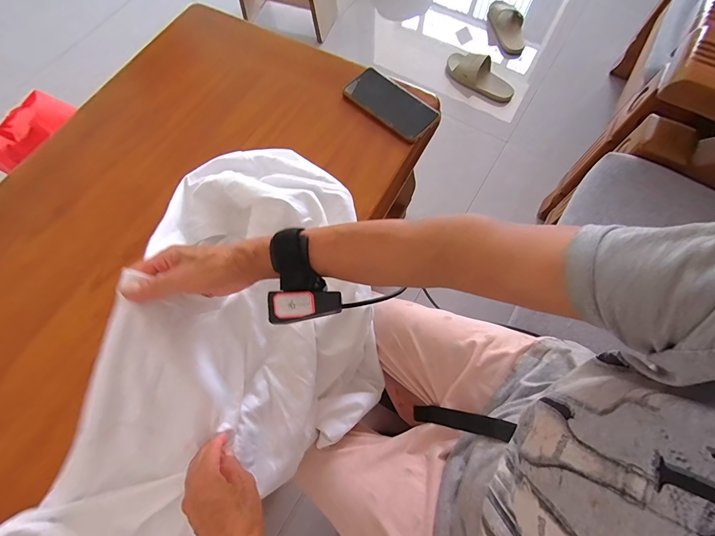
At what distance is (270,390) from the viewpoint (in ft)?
1.456

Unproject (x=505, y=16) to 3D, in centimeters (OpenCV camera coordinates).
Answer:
(51.8, -88.4, 121.0)

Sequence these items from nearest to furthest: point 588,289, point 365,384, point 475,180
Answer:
point 588,289 < point 365,384 < point 475,180

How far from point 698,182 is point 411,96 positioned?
48.2cm

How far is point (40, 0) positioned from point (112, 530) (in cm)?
182.7

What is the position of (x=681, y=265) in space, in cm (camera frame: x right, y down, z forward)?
(15.4, -0.1, 16.4)

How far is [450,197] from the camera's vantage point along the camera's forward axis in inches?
49.48

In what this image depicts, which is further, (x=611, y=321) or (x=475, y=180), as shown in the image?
(x=475, y=180)

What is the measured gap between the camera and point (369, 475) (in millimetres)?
459

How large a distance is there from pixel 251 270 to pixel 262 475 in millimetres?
267

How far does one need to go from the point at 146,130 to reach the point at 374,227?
54.9cm

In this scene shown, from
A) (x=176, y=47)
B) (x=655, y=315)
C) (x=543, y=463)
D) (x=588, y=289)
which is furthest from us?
(x=176, y=47)

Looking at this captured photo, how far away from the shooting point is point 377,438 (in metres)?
0.505

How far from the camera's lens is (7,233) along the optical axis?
1.740ft

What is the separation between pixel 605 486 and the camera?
20.2 centimetres

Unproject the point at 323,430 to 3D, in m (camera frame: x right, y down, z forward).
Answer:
(-0.047, 0.230, 0.488)

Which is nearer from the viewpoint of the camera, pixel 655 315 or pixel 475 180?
pixel 655 315

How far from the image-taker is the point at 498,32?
1269 mm

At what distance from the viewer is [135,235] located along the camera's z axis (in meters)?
0.563

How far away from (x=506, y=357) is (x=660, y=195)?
1.274 feet

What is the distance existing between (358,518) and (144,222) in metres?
0.546

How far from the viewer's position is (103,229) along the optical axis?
1.821ft

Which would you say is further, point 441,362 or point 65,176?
point 65,176
